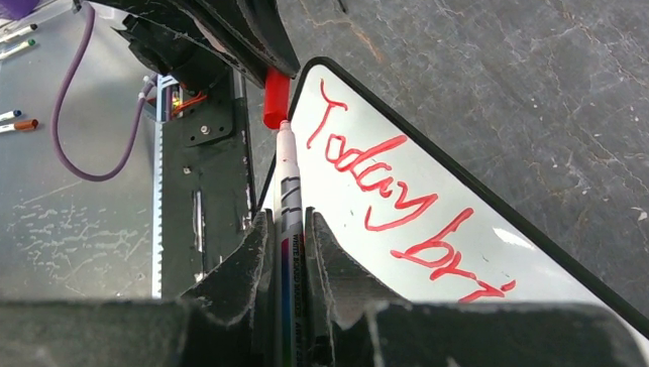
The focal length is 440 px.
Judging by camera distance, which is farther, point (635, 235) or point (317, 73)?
point (635, 235)

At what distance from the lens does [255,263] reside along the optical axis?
0.09 m

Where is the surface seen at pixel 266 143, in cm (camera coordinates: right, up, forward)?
(-6.6, 4.6, 49.4)

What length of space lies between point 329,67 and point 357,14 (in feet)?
0.81

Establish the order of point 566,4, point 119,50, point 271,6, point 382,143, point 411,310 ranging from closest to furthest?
1. point 411,310
2. point 271,6
3. point 382,143
4. point 566,4
5. point 119,50

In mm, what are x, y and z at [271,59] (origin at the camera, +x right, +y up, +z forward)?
(-24, 56, 194)

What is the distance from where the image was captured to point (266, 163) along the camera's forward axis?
1.589ft

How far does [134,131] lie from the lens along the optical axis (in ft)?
1.80

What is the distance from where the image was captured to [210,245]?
472mm

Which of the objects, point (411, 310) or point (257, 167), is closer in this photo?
point (411, 310)

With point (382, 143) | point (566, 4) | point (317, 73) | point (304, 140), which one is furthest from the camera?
point (566, 4)

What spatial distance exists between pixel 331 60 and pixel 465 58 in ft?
0.68

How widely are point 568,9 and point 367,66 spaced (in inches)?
7.92

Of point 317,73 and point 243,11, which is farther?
point 317,73

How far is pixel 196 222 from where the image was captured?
0.48 meters

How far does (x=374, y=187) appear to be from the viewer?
11.63 inches

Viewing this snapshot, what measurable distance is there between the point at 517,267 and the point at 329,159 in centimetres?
14.4

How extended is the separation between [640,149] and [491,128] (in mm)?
116

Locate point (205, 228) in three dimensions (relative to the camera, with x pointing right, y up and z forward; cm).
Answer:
(-13.3, -5.0, 48.0)

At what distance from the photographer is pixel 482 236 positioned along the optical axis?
245 mm

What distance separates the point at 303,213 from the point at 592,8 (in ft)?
1.42

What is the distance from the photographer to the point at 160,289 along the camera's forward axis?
1.543 ft

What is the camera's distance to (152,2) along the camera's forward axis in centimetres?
15.0
